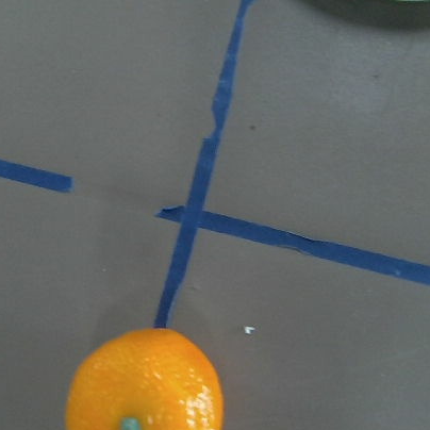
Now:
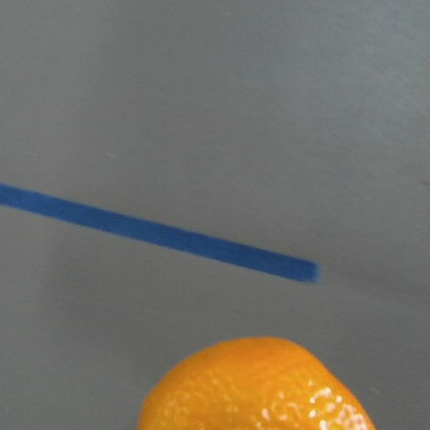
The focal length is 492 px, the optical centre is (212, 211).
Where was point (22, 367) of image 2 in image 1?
out of view
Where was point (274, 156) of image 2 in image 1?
[47, 95]
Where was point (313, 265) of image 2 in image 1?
[69, 179]
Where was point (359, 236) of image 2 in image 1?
[104, 156]
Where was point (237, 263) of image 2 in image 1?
[14, 177]
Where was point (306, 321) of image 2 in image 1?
[59, 220]
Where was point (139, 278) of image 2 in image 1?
out of view
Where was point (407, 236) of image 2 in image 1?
[140, 156]
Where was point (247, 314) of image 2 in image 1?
[18, 215]
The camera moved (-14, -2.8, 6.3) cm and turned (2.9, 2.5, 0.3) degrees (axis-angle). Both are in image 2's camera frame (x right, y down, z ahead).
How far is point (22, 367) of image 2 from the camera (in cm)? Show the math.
Match in image 1: out of view, so can't triangulate
Depth ~ 21.8 cm
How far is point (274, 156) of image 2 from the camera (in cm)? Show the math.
Match in image 1: (47, 95)
Lens distortion: small
Corrected for the turn = (47, 95) rotated by (-2.9, -2.5, -0.3) degrees = (24, 120)
Shift in x = 24 - 274 = -250 px
Pixels from centre = 24 - 212 = -188 px
Depth = (focal length * move right - pixels from centre * move ahead) / shift = (492 * (-14) - (-188) * 6.3) / (-250) = (-6888 - (-1184.4)) / (-250) = -5703.6 / (-250) = 22.8 cm
